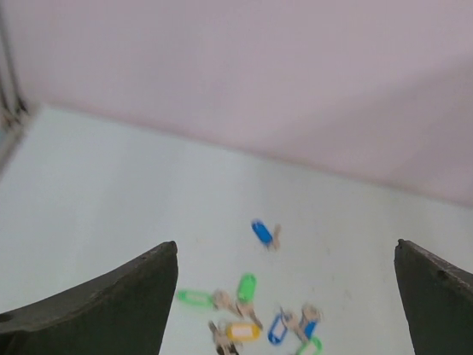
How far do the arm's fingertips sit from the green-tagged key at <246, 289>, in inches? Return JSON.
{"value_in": 16.8}
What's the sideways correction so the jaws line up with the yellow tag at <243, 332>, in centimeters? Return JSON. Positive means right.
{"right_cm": -6.4}
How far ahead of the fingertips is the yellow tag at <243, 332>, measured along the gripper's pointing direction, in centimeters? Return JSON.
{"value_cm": 11.5}
